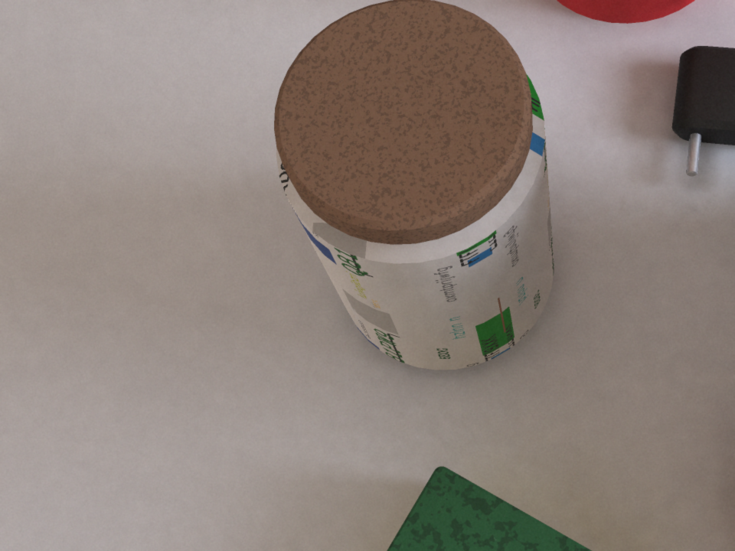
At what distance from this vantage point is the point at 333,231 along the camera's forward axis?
0.40 meters

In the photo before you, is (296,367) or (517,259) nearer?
(517,259)

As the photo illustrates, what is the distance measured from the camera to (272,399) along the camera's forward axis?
1.673 feet

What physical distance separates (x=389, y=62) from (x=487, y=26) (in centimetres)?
3.2

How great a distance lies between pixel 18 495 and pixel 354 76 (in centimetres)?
23.4

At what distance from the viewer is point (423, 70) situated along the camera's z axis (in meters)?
0.39

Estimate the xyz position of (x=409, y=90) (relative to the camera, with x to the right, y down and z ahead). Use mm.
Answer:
(13, -56, 389)

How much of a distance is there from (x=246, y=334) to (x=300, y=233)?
1.89 inches

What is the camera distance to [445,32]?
15.52 inches

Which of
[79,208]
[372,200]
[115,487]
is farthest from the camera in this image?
[79,208]

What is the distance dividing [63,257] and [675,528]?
273mm

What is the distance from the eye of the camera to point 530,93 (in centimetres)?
40.2

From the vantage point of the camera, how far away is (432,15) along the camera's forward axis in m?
0.40

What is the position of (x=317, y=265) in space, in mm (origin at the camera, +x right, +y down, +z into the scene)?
(-21, -4, 527)

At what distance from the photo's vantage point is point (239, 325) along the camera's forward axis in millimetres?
523

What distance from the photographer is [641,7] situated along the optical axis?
532mm

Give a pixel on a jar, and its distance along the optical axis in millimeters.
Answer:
(421,179), 378 millimeters

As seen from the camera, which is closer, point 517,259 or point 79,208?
point 517,259
